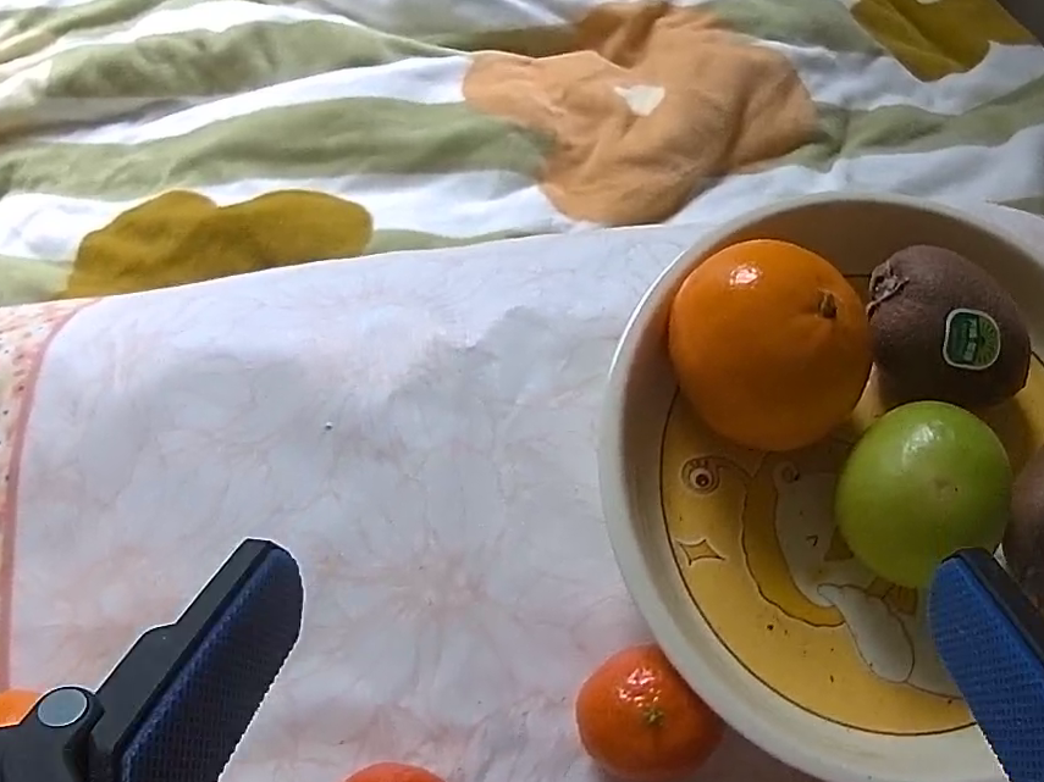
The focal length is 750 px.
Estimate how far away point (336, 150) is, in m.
0.526
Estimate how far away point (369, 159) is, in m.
0.525
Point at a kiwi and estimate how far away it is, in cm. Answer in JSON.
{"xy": [950, 336], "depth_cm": 21.2}
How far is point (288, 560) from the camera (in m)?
0.102
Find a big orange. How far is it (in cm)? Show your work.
Location: (767, 325)
Endpoints: (705, 258), (833, 428)
Size in the image = √((833 − 705)² + (428 − 258)²) = 213 px
Physical size ≈ 5.9 cm
Distance = focal length × physical size / size in the image = 750 × 5.9 / 213 = 20.8 cm
